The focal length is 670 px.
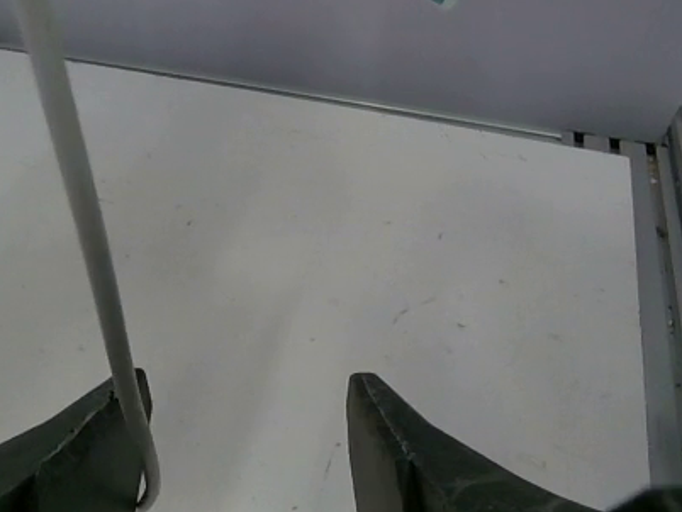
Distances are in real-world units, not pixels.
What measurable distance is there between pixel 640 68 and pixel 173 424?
1.626 feet

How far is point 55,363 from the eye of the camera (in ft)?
1.19

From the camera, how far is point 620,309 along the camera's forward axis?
43.4cm

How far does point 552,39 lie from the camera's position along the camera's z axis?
0.60 metres

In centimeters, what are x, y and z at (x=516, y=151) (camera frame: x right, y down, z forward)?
(14.0, -8.3, 56.4)

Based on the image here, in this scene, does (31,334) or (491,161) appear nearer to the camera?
(31,334)

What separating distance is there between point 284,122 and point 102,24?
0.828 ft

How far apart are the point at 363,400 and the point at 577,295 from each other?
346mm

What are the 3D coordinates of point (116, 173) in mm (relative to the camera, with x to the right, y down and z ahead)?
(-172, -63, 501)

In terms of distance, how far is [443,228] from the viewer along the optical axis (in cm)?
48.1

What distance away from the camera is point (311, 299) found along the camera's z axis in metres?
0.42

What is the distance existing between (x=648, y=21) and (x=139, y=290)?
18.17 inches

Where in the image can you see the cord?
(70, 153)

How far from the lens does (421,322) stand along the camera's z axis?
1.348 ft

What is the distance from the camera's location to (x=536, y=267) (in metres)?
0.46

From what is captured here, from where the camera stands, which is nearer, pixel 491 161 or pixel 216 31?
pixel 491 161

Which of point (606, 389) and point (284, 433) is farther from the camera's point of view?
point (606, 389)

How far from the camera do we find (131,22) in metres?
0.67
